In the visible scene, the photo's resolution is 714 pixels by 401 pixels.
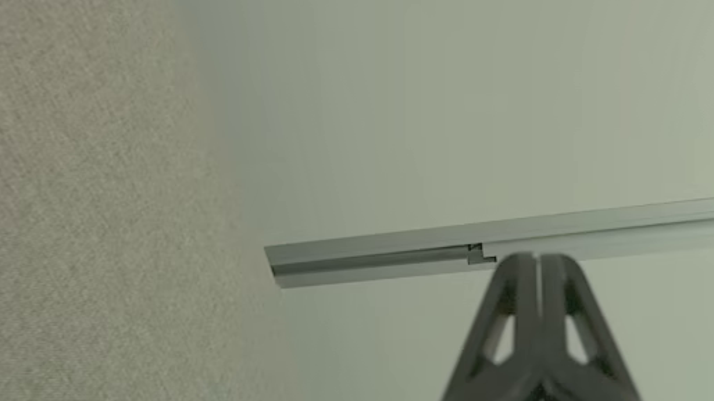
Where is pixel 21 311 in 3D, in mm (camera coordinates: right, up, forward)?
(-98, -33, 241)

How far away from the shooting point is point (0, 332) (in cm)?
23.3

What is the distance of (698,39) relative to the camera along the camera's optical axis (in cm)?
47.6

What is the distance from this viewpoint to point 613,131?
527mm

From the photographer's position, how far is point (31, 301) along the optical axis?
24.4 centimetres

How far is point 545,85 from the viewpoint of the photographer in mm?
523

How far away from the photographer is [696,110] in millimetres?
502

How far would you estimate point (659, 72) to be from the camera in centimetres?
49.6

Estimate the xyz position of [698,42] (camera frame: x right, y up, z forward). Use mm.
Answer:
(255, 121, 477)

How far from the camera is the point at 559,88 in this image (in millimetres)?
521

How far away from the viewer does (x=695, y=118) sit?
505 millimetres
